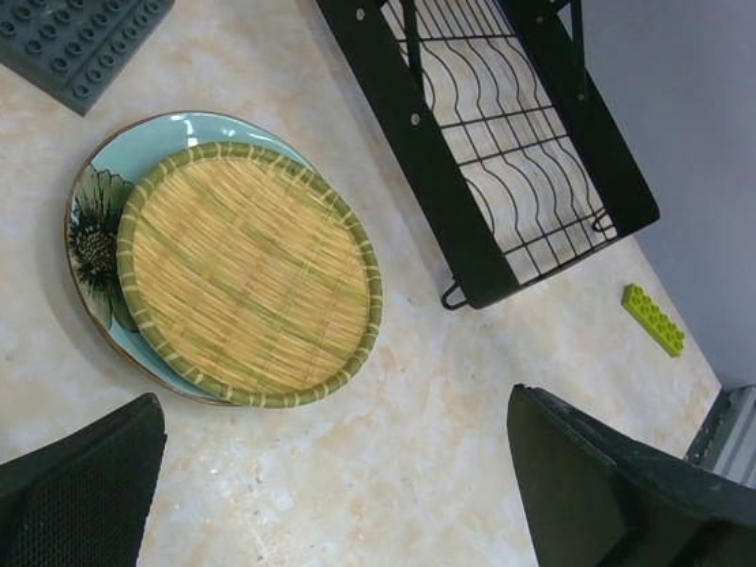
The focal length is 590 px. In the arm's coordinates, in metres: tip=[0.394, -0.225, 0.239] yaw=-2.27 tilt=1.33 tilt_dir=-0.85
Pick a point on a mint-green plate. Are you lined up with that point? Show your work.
Mint-green plate: at (170, 132)
Going straight down, the gripper lands at: (141, 503)
Error right in the picture ≈ -0.020 m, after correcting for the viewing angle (in raw pixels, the point is right of the landing spot)
Error up in the picture ≈ 0.225 m
Picture right, in the arm's axes = (cos(yaw), sin(yaw)) = (cos(-2.27), sin(-2.27)) = (-0.644, -0.765)
Picture up, in the arm's axes = (-sin(yaw), cos(yaw)) = (0.765, -0.644)
Move = error right × picture right + error up × picture up = -0.020 × (-0.644, -0.765) + 0.225 × (0.765, -0.644) = (0.185, -0.130) m
Target = tip + move = (0.394, -0.225) + (0.185, -0.130) = (0.579, -0.355) m
Distance to move = √(0.185² + (-0.130)²) = 0.226 m
Lined up (within 0.02 m)? 0.226 ≥ 0.02, so no
